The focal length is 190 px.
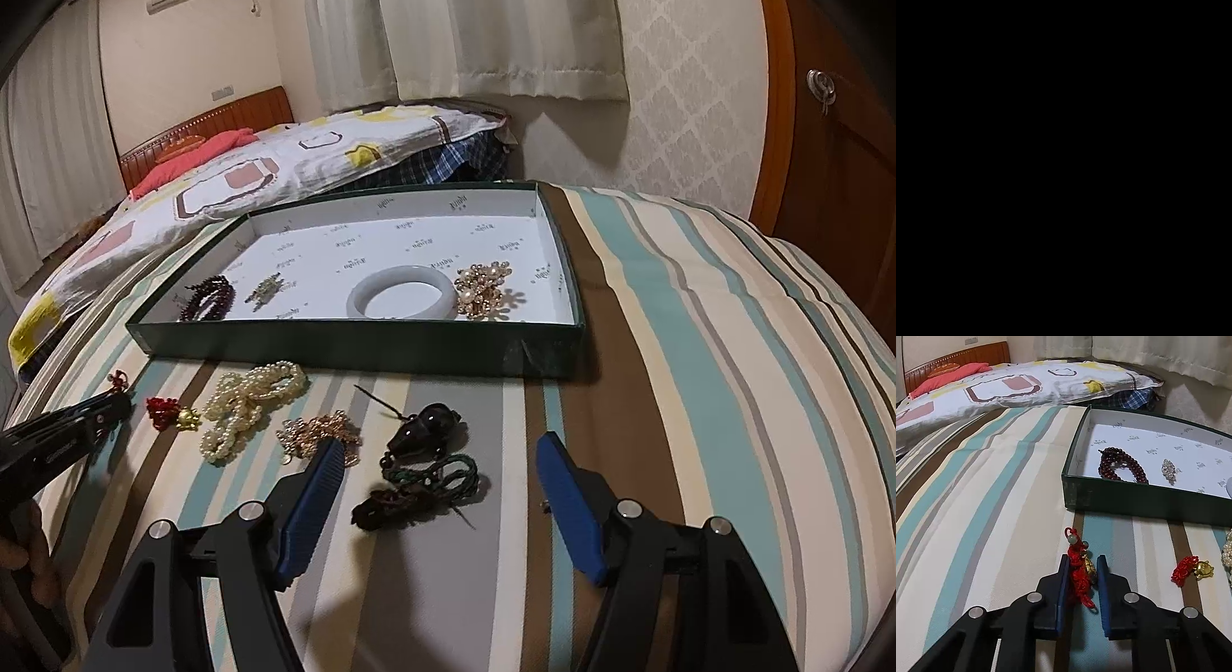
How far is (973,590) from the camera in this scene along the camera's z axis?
115mm

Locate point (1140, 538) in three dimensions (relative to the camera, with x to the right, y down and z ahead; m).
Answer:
(0.060, 0.027, 0.141)

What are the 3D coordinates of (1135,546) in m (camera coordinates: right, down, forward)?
(0.054, 0.032, 0.136)

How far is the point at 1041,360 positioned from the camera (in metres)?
1.34

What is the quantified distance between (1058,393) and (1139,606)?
677 millimetres

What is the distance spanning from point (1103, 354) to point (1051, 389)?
67.6 cm

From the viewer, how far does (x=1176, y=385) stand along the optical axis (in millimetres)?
734

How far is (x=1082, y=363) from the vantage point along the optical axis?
878 mm

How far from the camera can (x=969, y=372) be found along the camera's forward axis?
4.645ft

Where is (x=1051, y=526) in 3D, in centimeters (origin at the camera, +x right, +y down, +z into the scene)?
(-1.0, 1.8, 15.3)

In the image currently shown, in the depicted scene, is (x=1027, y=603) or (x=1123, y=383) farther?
(x=1123, y=383)

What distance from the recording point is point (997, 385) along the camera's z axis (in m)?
0.55

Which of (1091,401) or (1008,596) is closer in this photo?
(1008,596)

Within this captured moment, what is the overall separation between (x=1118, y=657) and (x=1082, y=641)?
0.02 m

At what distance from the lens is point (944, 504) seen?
0.592 feet

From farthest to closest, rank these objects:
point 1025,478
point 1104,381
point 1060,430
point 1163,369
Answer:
point 1163,369 → point 1104,381 → point 1060,430 → point 1025,478

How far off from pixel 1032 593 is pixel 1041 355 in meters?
1.81

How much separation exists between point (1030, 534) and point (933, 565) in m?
0.09

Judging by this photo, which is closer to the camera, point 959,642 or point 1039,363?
point 959,642

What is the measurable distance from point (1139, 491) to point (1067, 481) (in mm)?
55

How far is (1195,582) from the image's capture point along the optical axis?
0.11 meters

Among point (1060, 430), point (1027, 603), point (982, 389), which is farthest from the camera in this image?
point (982, 389)

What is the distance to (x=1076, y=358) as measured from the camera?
107.2 centimetres
